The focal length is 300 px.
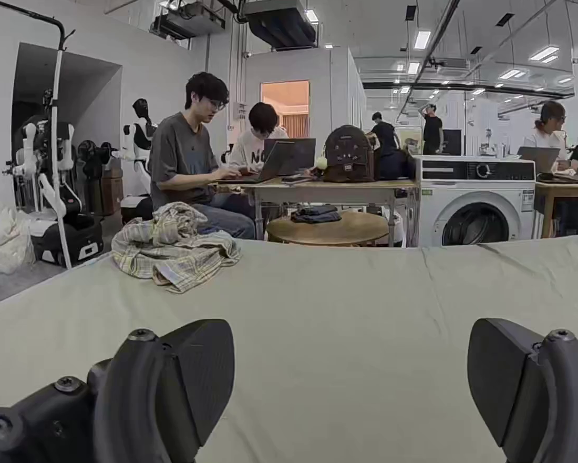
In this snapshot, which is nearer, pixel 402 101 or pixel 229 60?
pixel 229 60

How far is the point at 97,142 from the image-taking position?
14.040 ft

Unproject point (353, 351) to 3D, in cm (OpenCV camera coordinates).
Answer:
(9.5, 19.3, 45.0)

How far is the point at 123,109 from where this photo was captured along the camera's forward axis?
410.8cm

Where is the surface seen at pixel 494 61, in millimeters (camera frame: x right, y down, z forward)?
(5455, -4518, 5833)

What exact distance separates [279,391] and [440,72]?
843.7 cm

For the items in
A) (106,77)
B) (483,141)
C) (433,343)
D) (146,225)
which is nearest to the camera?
(433,343)

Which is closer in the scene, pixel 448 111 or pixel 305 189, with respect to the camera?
pixel 305 189

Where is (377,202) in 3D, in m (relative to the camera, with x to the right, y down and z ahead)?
(0.437, -0.142, 1.442)

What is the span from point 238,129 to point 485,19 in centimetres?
724.4

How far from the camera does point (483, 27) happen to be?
5.629 metres

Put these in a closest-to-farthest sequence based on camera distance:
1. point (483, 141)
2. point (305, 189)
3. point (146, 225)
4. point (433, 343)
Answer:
point (433, 343) < point (146, 225) < point (305, 189) < point (483, 141)

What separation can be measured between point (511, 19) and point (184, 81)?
27.698 ft

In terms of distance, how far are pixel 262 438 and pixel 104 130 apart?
5.246 metres

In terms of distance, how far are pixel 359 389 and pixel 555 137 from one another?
247.8cm

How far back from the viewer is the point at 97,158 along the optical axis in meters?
3.749

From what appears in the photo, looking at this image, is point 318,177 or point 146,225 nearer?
point 146,225

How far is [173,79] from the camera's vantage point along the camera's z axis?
5.029 m

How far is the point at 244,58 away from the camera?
19.083 feet

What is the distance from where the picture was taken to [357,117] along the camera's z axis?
632.0cm

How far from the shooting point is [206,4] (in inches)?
183.94

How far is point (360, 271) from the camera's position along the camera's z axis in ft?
2.526

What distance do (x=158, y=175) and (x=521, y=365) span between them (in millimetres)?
1574
